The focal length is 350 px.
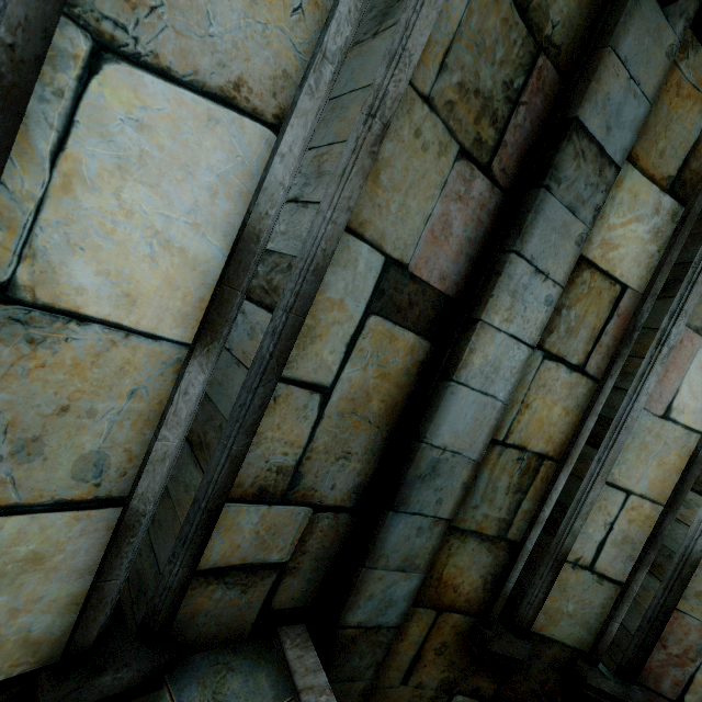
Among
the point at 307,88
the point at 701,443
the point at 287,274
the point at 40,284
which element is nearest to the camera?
the point at 40,284

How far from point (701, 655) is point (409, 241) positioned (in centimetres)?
366

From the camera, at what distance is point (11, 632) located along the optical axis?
3.73 ft

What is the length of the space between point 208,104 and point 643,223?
2.62 meters

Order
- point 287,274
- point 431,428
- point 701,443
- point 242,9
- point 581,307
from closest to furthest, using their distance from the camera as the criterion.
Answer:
point 242,9 < point 287,274 < point 431,428 < point 581,307 < point 701,443

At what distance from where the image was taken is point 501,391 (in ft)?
6.61

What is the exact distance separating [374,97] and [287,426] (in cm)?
137

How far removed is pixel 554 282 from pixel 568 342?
0.53m

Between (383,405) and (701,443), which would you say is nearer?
(383,405)

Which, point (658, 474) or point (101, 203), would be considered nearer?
point (101, 203)

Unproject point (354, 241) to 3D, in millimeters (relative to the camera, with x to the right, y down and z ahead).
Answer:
(16, -459, 1477)

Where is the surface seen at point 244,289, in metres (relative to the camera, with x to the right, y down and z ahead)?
(-0.38, -0.22, 1.23)

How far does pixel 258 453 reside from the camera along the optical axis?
153 cm

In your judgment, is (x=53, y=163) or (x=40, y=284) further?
(x=40, y=284)

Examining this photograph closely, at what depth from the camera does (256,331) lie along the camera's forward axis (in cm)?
142

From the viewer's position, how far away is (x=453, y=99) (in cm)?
154

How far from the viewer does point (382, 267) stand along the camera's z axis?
62.8 inches

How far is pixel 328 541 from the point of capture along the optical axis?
192 cm

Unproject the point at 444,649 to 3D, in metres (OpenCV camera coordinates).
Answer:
(0.66, 2.11, 2.48)

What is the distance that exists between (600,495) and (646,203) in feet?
6.56

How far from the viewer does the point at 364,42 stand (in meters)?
1.43

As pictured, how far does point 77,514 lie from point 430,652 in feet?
8.22

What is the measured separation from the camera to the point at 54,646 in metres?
1.25
